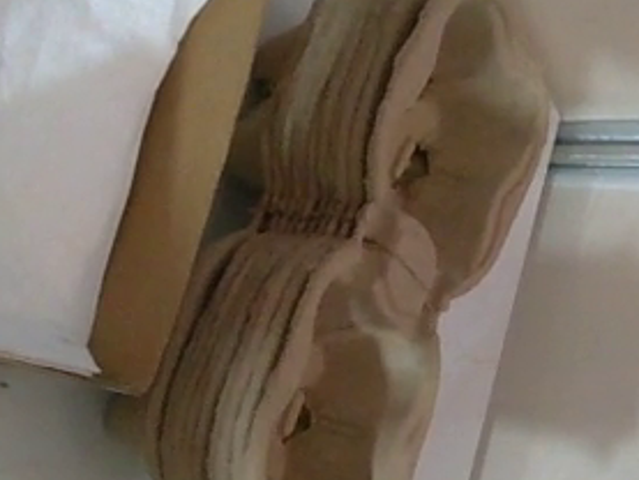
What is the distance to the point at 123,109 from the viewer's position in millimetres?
275

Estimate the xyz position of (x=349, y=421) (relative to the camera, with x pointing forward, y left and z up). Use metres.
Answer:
(0.337, -0.011, -0.068)

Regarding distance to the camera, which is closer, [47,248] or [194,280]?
[47,248]

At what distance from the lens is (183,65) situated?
288 millimetres

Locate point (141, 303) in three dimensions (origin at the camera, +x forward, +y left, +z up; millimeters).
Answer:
(267, 52, -19)

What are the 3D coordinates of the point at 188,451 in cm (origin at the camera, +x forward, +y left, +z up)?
(26.9, 4.0, -6.4)

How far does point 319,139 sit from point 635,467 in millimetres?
411

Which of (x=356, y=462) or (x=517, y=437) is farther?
(x=517, y=437)

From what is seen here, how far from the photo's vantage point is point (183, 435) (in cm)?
27.1

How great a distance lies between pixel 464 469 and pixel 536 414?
0.095 meters

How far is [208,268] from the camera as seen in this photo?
0.294 m

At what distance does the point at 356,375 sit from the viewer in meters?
0.343

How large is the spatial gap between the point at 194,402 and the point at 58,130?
0.287 feet

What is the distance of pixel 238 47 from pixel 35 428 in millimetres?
138

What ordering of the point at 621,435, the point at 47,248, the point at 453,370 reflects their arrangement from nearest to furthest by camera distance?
the point at 47,248, the point at 453,370, the point at 621,435

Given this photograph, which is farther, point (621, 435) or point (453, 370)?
point (621, 435)

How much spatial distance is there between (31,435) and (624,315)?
483 millimetres

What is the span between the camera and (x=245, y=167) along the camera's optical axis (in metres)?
0.344

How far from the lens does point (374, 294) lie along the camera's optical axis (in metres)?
0.309

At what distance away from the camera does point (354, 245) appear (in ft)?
0.963

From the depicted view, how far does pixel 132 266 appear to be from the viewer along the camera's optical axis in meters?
0.273

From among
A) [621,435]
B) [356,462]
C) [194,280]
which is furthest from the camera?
[621,435]

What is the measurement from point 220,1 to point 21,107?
0.259 ft
